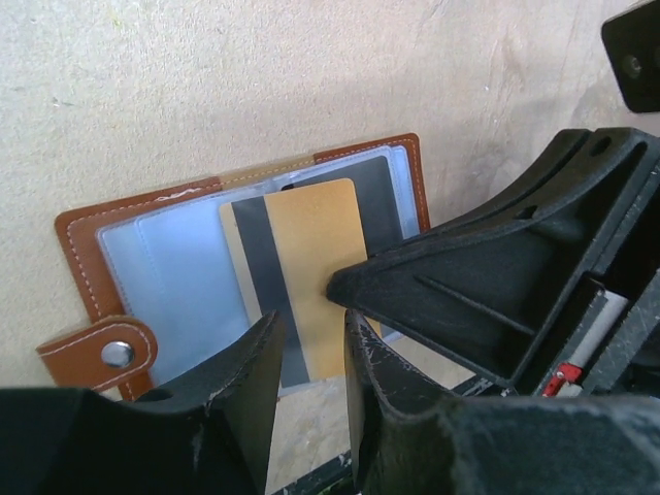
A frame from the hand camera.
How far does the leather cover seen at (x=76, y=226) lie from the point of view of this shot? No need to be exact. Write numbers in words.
thirteen centimetres
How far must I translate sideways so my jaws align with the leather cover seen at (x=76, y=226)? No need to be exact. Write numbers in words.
left: eight centimetres
